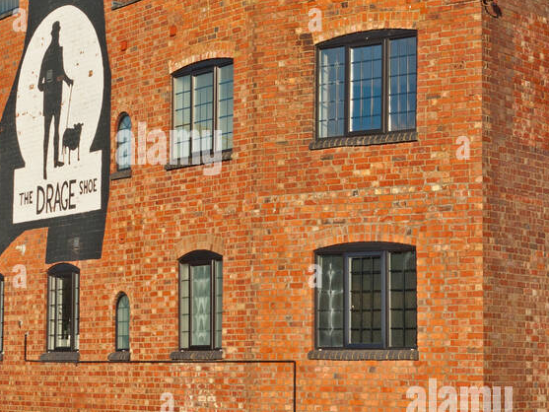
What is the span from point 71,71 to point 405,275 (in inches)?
339

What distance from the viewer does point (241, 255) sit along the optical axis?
60.8 feet

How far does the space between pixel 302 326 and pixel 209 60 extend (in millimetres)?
4755

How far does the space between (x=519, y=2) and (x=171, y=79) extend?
5.93 meters

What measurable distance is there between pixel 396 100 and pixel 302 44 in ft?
5.75

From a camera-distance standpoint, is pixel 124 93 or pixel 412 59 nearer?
pixel 412 59

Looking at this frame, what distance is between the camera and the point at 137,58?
821 inches

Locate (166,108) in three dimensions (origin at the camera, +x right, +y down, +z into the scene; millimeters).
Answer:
(-1878, -1684, 20226)

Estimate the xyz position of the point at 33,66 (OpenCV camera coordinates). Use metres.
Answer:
(-4.91, -2.84, 23.50)

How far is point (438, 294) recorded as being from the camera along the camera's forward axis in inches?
666

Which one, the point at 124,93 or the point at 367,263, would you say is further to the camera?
the point at 124,93

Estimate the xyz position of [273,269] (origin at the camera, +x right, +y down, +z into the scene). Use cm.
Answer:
(-2, 98, 1818)

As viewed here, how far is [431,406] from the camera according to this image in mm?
16650

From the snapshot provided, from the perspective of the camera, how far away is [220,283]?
62.9 feet

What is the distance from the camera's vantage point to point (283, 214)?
59.6ft

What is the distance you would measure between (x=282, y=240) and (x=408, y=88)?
2982 millimetres

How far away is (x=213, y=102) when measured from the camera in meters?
19.5

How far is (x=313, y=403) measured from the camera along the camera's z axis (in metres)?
17.6

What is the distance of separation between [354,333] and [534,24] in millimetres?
5435

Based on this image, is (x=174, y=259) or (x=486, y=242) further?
(x=174, y=259)

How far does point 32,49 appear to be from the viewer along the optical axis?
77.3ft
